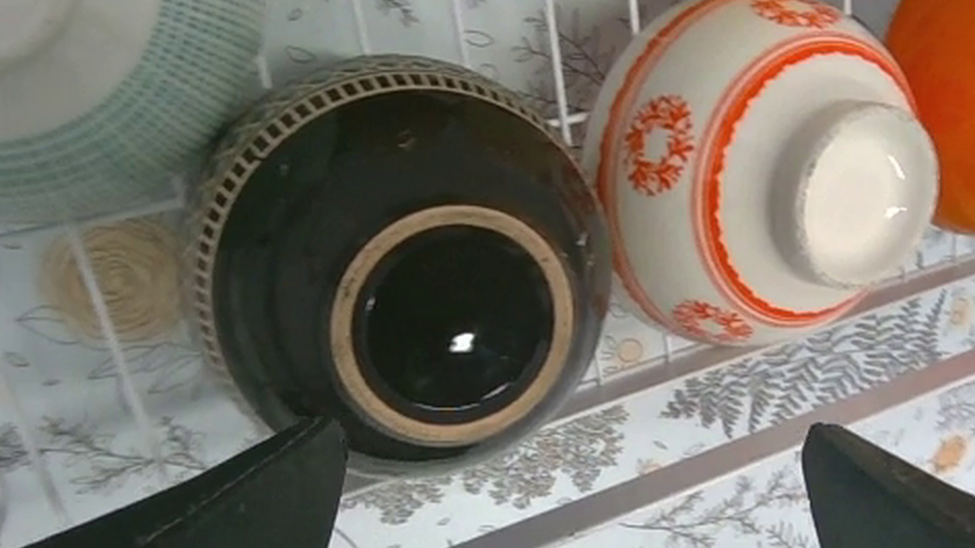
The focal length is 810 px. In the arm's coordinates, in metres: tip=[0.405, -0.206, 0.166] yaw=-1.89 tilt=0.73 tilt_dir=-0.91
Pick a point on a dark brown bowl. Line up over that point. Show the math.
Dark brown bowl: pixel (400, 264)
Where the gripper would land: (503, 382)
Error right in the image ~ -0.021 m
Error up in the image ~ 0.029 m
Image right, in the arm's axes = (cos(yaw), sin(yaw)) = (cos(-1.89), sin(-1.89)) = (-0.314, -0.949)
Image up, in the arm's axes = (-sin(yaw), cos(yaw)) = (0.949, -0.314)
Move = error right * image right + error up * image up = -0.021 * (-0.314, -0.949) + 0.029 * (0.949, -0.314) = (0.034, 0.011) m
Target = tip + move = (0.405, -0.206) + (0.034, 0.011) = (0.439, -0.195) m
Length of the move = sqrt(0.034**2 + 0.011**2) = 0.036 m
Lined up already (within 0.02 m)? 0.036 >= 0.02, so no
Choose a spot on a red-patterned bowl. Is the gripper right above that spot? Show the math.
Red-patterned bowl: pixel (749, 163)
Where the gripper would land: (503, 382)
Error right in the image ~ 0.073 m
Error up in the image ~ 0.045 m
Image right, in the arm's axes = (cos(yaw), sin(yaw)) = (cos(-1.89), sin(-1.89)) = (-0.314, -0.949)
Image up, in the arm's axes = (-sin(yaw), cos(yaw)) = (0.949, -0.314)
Move = error right * image right + error up * image up = 0.073 * (-0.314, -0.949) + 0.045 * (0.949, -0.314) = (0.020, -0.083) m
Target = tip + move = (0.405, -0.206) + (0.020, -0.083) = (0.425, -0.289) m
Length of the move = sqrt(0.020**2 + (-0.083)**2) = 0.085 m
Lined up (within 0.02 m)? 0.085 >= 0.02, so no
